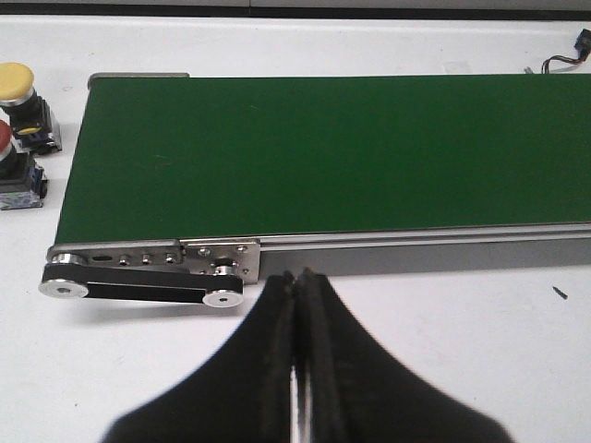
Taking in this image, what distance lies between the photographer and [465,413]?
0.200ft

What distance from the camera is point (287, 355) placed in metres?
0.083

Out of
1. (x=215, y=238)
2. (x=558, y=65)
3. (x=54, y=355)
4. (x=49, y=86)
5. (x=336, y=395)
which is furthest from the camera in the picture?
(x=558, y=65)

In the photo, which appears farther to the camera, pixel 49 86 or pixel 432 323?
pixel 49 86

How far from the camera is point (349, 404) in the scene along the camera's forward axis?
0.063 m

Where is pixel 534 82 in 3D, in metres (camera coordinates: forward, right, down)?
(0.393, 0.205, -0.102)

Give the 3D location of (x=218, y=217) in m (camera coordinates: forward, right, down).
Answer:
(0.302, -0.052, 0.011)

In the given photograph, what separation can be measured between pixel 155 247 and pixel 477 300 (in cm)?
24.7

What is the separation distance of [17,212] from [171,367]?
18.7cm

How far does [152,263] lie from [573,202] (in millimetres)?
297

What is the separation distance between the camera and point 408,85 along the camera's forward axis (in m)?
0.382

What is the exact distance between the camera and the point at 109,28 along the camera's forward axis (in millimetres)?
503

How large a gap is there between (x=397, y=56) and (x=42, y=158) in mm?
376

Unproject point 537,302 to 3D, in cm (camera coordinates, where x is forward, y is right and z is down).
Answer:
(36.2, 19.1, 8.0)

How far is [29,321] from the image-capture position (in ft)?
1.068

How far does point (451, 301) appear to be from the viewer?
1.170ft

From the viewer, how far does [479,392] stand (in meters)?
0.321

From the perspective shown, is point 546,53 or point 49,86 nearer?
point 49,86

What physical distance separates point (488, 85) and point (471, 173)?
0.329 ft

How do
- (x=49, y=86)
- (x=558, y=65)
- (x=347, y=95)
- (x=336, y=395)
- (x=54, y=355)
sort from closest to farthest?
(x=336, y=395), (x=54, y=355), (x=347, y=95), (x=49, y=86), (x=558, y=65)

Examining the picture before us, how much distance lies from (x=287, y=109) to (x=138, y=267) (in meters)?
0.162

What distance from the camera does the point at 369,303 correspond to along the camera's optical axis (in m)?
0.352

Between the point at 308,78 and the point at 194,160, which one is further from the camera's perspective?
the point at 308,78
